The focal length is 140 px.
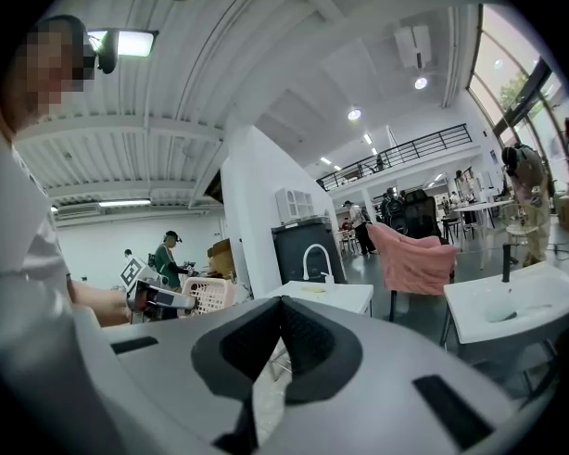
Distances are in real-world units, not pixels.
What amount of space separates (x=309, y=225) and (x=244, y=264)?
124.6 centimetres

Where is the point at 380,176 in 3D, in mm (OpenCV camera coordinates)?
(3815, -2029, 4764)

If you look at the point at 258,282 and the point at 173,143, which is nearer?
the point at 258,282

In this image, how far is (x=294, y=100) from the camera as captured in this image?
3.627m

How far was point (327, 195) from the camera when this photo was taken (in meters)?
4.691

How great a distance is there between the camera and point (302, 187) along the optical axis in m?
3.525

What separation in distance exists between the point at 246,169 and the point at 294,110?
14.421ft

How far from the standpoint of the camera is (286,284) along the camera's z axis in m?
1.159

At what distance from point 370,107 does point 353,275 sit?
573.0cm

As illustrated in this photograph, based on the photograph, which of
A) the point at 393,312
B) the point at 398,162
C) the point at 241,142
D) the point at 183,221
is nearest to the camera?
the point at 393,312

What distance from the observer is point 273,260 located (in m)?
1.370

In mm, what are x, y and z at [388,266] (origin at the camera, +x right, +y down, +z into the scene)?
(840, 313, 956)

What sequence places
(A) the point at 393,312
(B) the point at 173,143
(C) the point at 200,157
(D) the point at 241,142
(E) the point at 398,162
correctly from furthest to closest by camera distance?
(E) the point at 398,162
(C) the point at 200,157
(B) the point at 173,143
(D) the point at 241,142
(A) the point at 393,312

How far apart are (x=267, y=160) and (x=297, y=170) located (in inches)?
42.35

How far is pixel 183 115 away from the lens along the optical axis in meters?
1.214

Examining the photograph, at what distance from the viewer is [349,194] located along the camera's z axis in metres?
5.644

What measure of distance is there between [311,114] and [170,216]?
5667 millimetres

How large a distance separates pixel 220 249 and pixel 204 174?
1414 millimetres

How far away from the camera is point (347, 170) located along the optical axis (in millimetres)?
5939

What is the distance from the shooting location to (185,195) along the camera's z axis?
317.6 cm

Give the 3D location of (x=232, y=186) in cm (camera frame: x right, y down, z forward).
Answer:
(-83.1, -64.9, 209.9)

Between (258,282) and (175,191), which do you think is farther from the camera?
(175,191)

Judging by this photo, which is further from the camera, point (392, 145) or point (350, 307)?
point (392, 145)
